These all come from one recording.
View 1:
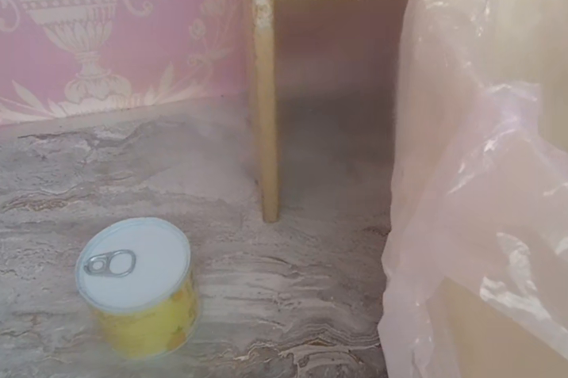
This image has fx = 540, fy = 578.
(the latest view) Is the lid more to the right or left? left
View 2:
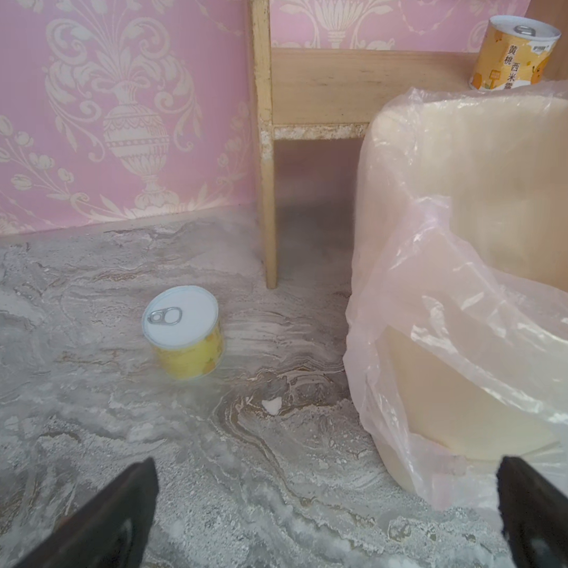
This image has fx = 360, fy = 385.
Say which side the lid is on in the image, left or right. left
